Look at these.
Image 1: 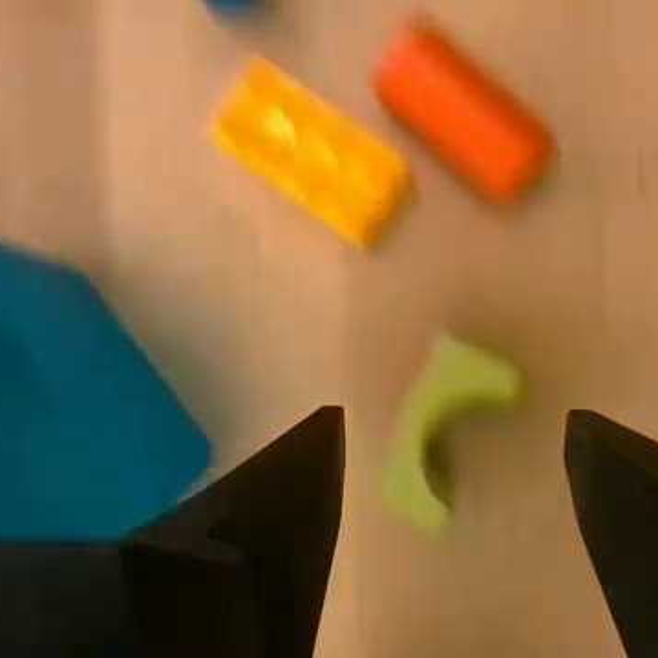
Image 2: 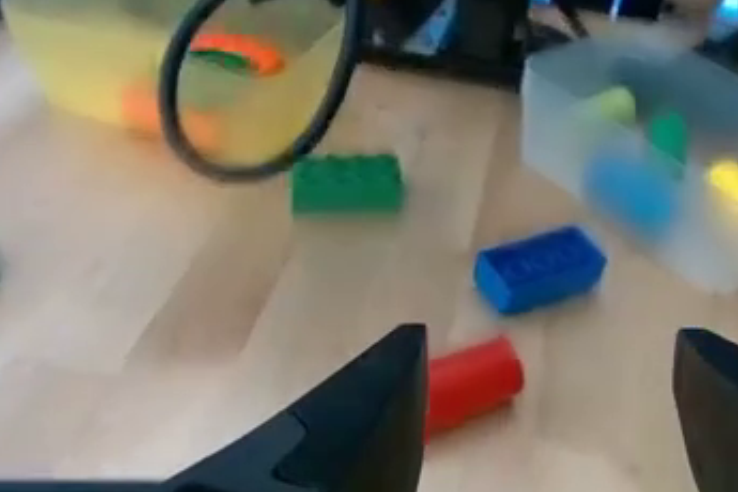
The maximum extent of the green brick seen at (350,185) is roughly 2.6 inches.
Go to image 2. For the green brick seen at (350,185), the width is 1.4 inches.
